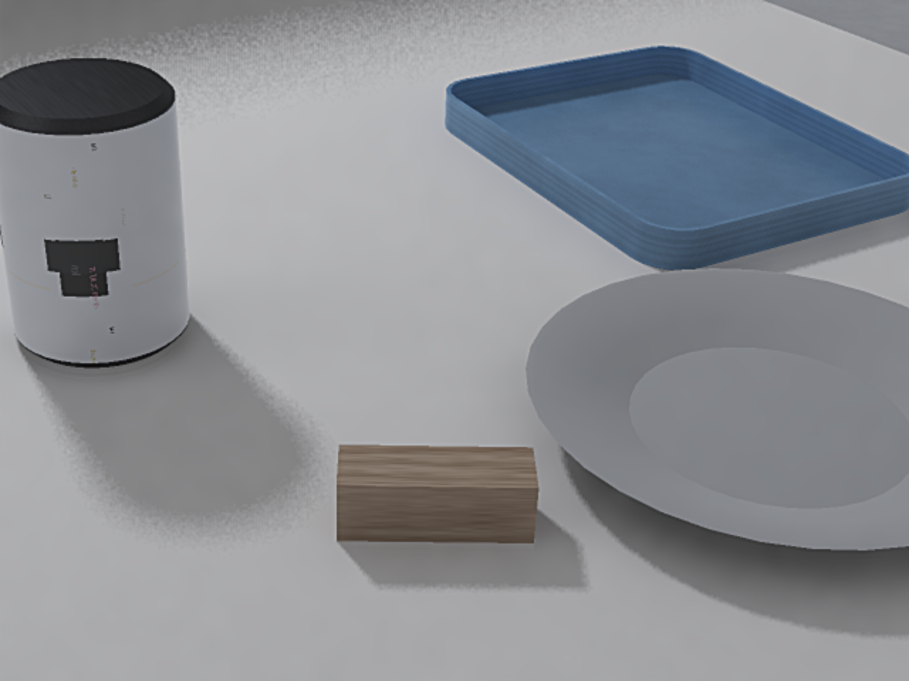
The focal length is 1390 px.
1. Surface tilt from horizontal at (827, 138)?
90°
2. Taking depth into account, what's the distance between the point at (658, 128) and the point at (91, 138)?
394 millimetres
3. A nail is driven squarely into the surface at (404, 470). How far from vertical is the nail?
0°
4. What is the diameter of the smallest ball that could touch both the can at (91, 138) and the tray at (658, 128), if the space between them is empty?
211 millimetres
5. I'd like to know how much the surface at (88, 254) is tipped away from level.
90°
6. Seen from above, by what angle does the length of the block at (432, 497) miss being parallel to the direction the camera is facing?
87°
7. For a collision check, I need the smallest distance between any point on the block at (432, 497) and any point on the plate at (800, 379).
13 millimetres
